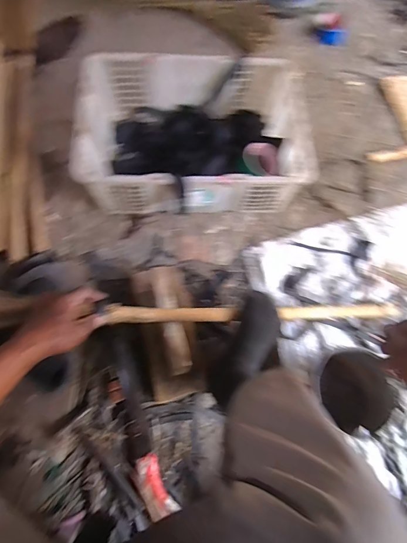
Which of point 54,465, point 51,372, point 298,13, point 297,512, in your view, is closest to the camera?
point 297,512

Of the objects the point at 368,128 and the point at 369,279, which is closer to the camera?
the point at 369,279

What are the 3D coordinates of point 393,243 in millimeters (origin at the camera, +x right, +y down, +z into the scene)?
(443, -66, 787)

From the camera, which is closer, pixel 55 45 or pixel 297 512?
pixel 297 512

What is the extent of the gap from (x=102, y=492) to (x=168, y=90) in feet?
2.842

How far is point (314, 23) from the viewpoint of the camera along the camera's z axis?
3.286 feet

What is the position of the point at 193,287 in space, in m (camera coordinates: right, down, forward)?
(-0.023, 0.036, 0.743)

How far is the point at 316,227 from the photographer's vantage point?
811 millimetres

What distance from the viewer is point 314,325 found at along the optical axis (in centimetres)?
72.0

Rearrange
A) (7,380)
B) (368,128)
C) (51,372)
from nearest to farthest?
(7,380)
(51,372)
(368,128)

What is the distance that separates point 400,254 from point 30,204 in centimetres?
85.0

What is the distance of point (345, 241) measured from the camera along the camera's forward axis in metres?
0.792

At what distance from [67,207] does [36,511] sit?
0.598 metres

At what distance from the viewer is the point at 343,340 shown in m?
0.710

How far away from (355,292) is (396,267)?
0.128 meters

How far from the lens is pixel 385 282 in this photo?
2.466 ft

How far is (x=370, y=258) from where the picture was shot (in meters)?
0.780

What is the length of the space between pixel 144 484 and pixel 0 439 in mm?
266

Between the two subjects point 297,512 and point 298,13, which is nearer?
point 297,512

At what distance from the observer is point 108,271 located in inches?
29.80

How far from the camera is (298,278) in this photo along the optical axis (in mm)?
760

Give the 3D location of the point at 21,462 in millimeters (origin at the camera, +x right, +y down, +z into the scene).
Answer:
(-323, 339, 597)

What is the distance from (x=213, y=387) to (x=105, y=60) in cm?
73.1
